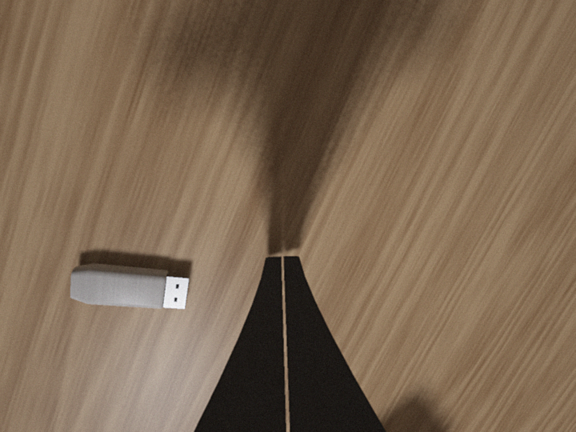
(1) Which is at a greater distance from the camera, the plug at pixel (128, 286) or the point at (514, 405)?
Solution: point at (514, 405)
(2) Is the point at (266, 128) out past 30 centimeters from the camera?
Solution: no
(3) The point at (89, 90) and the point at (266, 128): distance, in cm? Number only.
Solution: 6.4
